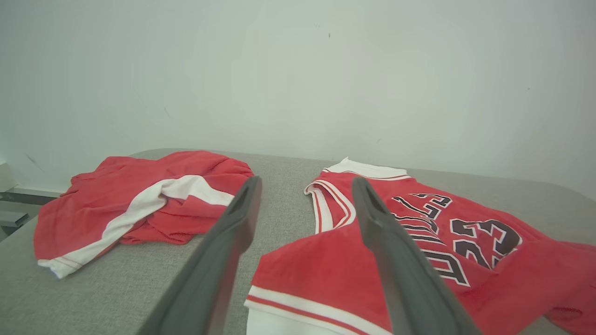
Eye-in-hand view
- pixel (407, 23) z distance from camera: 0.508 m
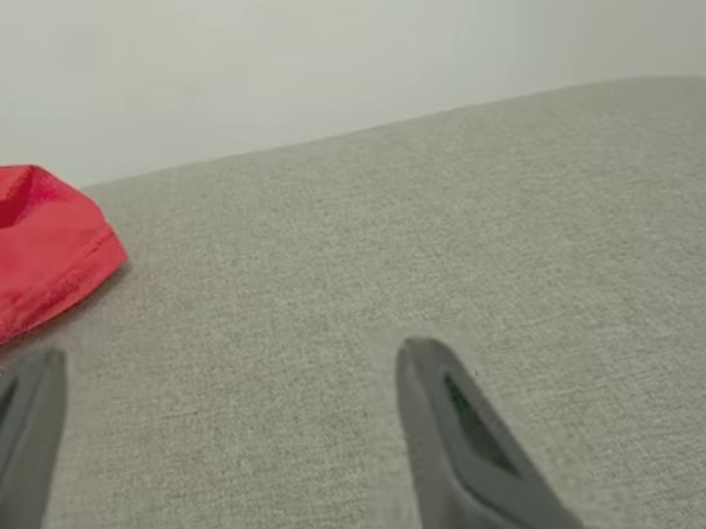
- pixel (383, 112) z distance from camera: 0.663 m
